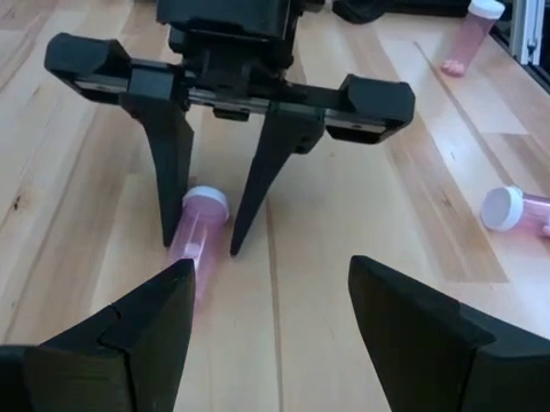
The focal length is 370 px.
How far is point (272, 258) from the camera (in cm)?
20.2
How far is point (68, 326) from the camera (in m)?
0.169
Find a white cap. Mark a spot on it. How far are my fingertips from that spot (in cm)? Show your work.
Where the fingertips would meet: at (272, 274), depth ~ 11.0 cm
White cap: at (502, 210), depth ~ 21.8 cm
Ahead = object depth - fingertip depth = 21.8 - 11.0 = 10.8 cm
Right of the fingertips ~ 14.7 cm
Down from the fingertips ~ -1.9 cm
Total distance = sqrt(ahead**2 + right**2 + down**2) = sqrt(10.8**2 + 14.7**2 + (-1.9)**2) = 18.3 cm
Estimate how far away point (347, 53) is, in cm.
36.7
